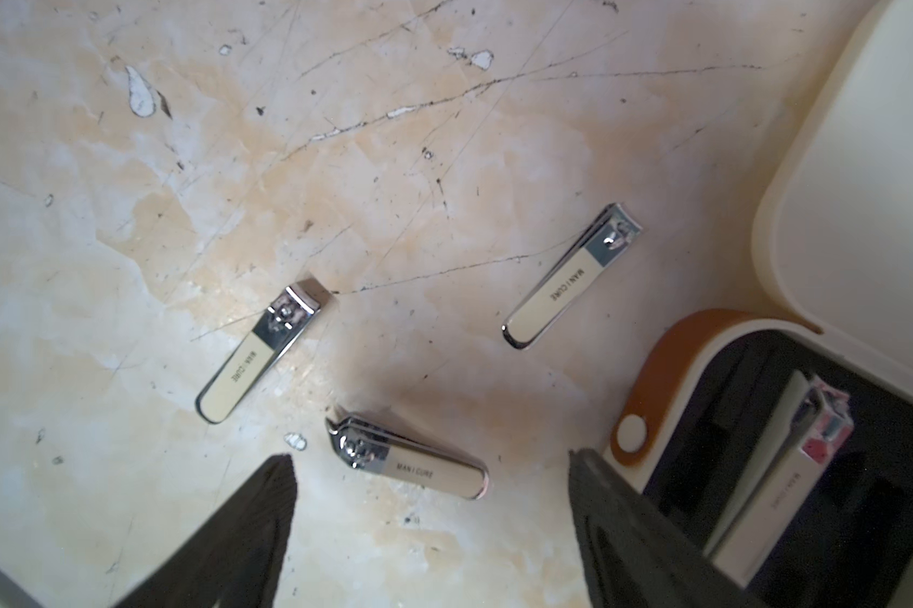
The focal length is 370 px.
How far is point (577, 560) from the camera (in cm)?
13.7
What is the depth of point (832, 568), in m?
0.126
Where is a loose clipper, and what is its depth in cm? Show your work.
Location: (408, 460)
Endpoints: (327, 429), (485, 491)
Apparent span = sqrt((485 - 327)^2 + (491 - 429)^2) = 170 px
True span: about 6.2 cm
Depth = focal length * true span / apparent span = 370 * 6.2 / 170 = 13.5 cm
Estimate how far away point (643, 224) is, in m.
0.134
